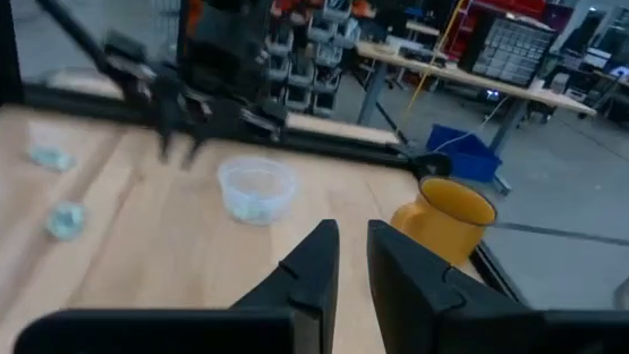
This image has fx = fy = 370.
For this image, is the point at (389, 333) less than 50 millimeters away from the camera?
No.
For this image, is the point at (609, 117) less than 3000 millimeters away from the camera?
No.
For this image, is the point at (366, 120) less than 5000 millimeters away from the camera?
Yes.
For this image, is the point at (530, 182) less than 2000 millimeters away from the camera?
No.
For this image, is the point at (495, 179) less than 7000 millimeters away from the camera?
Yes.
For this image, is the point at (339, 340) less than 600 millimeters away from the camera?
Yes.
